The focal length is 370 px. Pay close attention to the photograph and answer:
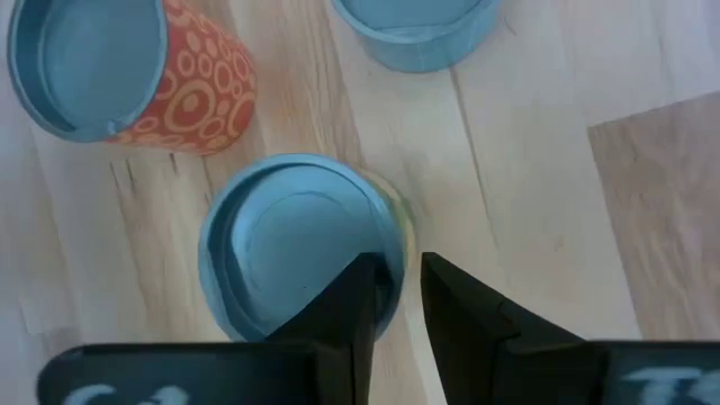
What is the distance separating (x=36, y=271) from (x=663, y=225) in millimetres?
304

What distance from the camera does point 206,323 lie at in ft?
0.59

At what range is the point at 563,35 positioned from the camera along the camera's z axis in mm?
140

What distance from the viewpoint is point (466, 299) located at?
73mm

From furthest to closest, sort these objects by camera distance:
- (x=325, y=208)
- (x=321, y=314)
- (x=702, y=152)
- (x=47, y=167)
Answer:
(x=47, y=167), (x=702, y=152), (x=325, y=208), (x=321, y=314)

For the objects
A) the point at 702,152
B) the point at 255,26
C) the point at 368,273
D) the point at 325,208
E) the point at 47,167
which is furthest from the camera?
the point at 47,167

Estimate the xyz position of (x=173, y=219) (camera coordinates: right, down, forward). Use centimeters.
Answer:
(-9.5, 0.7, 18.1)

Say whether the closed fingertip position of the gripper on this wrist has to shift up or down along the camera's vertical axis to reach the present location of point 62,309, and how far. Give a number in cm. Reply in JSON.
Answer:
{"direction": "down", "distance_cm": 3.8}

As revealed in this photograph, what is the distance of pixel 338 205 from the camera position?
109 mm

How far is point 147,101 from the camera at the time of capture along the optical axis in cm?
11.5

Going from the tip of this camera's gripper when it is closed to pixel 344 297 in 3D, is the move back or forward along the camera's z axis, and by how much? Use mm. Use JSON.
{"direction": "back", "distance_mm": 35}

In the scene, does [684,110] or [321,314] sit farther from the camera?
[684,110]

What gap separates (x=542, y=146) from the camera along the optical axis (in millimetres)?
143

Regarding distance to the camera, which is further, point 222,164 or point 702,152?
point 222,164

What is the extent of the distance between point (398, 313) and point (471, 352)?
0.09 metres

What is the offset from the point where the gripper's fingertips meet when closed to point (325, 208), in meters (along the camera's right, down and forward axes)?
(-0.021, -0.018, 0.001)

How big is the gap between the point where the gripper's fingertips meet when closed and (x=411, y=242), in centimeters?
4.7

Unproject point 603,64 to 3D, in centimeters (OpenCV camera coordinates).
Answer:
(9.1, -5.4, 13.7)

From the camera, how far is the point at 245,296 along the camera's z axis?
117 mm

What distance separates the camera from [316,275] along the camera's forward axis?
11.2 cm

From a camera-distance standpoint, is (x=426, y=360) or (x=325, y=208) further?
(x=426, y=360)

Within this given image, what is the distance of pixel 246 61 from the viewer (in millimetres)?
161

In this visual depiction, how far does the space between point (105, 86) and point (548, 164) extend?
166mm

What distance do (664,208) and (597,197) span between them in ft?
0.08

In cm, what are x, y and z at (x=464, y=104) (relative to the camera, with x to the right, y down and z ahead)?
(4.1, -4.2, 14.9)

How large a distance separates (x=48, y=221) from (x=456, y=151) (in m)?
0.22

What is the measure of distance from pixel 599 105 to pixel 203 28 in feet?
0.50
